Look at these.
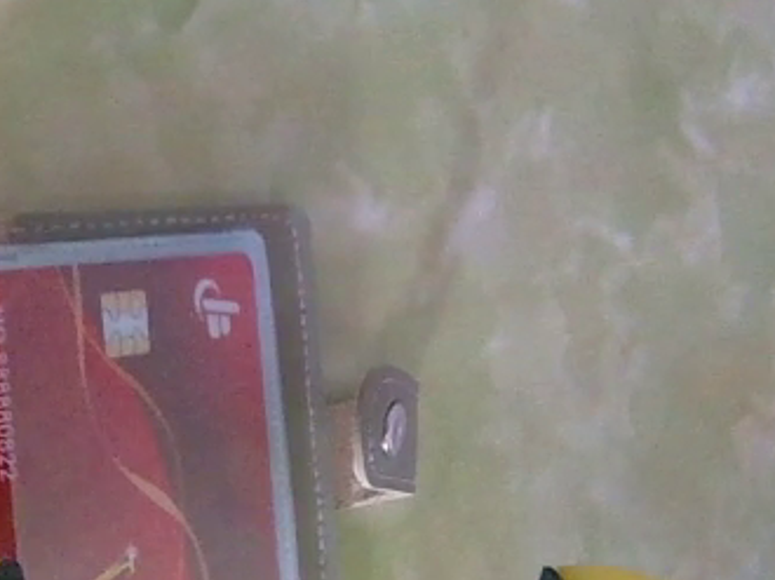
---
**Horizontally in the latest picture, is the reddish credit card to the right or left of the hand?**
Left.

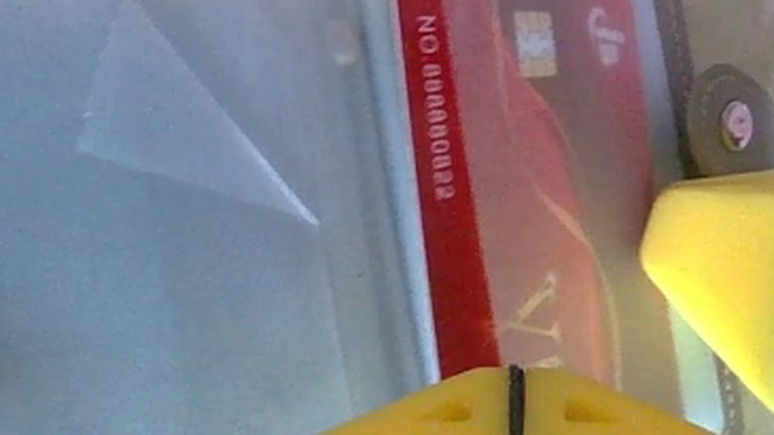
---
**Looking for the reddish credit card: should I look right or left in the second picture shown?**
Right.

